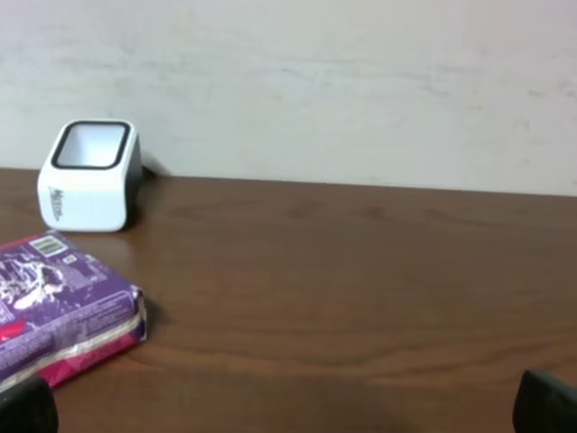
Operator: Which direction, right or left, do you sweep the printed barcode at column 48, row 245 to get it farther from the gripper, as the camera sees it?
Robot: left
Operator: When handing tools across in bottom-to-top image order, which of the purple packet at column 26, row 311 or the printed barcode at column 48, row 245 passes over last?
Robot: the printed barcode
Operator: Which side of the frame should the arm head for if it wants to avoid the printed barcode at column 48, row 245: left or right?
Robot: right
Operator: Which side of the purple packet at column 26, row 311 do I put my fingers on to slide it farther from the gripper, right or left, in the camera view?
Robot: right
